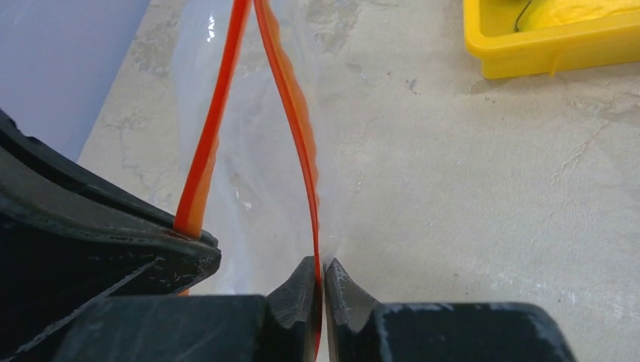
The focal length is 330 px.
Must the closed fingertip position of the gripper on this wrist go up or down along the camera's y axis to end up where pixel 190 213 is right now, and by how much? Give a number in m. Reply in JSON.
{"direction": "up", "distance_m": 0.026}

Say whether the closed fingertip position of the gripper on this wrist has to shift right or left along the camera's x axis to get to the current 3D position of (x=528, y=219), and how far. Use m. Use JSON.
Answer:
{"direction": "right", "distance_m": 0.156}

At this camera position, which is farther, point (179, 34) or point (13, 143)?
point (179, 34)

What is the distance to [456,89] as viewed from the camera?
0.977 feet

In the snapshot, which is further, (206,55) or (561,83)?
(206,55)

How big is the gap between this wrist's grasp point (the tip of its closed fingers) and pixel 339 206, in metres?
0.163

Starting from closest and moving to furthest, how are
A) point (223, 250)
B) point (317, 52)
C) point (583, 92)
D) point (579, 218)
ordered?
1. point (579, 218)
2. point (583, 92)
3. point (223, 250)
4. point (317, 52)

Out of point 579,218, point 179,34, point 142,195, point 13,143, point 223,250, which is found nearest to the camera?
point 13,143

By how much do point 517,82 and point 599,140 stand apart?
3.04 inches

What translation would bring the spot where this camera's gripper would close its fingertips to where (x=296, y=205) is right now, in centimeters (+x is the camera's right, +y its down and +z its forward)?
(-2.7, -1.6, 18.0)

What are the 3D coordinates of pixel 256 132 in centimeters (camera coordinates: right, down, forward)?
(-7.9, -6.0, 37.4)

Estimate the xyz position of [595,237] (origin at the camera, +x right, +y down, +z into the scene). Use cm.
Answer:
(18.9, 3.7, 22.7)

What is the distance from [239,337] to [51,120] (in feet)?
1.960

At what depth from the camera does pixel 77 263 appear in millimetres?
82

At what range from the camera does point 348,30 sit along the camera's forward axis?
366 mm

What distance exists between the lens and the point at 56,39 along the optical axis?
18.20 inches

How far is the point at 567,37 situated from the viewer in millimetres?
217

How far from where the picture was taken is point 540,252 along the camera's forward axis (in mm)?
237

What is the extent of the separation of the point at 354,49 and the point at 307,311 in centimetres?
32.7

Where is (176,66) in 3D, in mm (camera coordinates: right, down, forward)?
(-213, -169, 464)

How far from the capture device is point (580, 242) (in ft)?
0.752

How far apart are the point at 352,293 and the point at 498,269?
19.4cm

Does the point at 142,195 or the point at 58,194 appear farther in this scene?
the point at 142,195

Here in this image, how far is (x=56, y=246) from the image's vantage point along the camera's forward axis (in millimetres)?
75

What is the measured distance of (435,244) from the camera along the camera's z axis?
266 millimetres

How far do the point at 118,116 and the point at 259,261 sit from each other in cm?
34.4

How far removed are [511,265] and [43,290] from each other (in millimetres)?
265
